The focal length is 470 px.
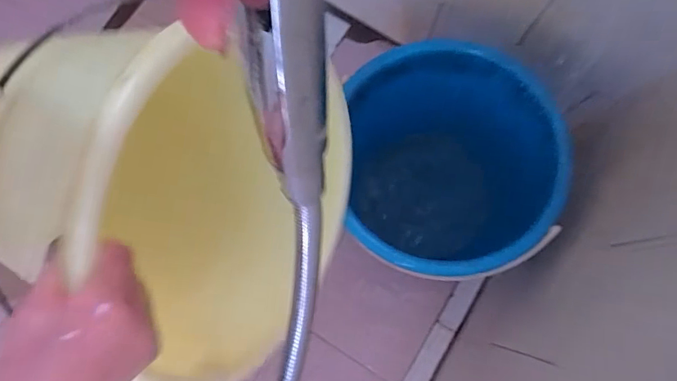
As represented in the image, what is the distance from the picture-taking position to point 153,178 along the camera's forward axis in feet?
1.60

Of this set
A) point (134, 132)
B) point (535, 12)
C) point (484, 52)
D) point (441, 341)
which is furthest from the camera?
point (441, 341)

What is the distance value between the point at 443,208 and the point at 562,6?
1.323 ft

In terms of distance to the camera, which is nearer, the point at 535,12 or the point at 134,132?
the point at 134,132

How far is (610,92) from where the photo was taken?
0.78 meters

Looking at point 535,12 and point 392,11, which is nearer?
point 535,12

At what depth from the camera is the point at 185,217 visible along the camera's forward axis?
0.50 m

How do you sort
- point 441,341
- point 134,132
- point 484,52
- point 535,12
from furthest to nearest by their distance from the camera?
point 441,341 > point 535,12 > point 484,52 > point 134,132

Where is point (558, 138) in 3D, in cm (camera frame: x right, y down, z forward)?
(30.9, -7.3, 65.7)

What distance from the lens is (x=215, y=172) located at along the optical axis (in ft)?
1.63

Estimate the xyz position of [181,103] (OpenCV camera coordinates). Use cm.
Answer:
(-15.6, -8.7, 46.4)

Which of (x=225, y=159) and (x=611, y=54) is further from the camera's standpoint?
(x=611, y=54)

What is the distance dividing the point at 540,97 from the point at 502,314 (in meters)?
0.42

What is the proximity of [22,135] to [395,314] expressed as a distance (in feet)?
2.40

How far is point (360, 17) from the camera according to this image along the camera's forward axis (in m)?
0.99

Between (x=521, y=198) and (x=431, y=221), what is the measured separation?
0.17 metres

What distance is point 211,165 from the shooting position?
0.49 m

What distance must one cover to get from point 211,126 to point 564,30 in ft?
1.98

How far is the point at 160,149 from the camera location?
0.48 meters

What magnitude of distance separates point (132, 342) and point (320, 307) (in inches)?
28.05

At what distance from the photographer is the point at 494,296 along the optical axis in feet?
2.89

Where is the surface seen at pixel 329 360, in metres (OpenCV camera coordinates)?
(-0.019, 0.342, 0.941)

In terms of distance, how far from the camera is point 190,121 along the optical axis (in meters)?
0.47
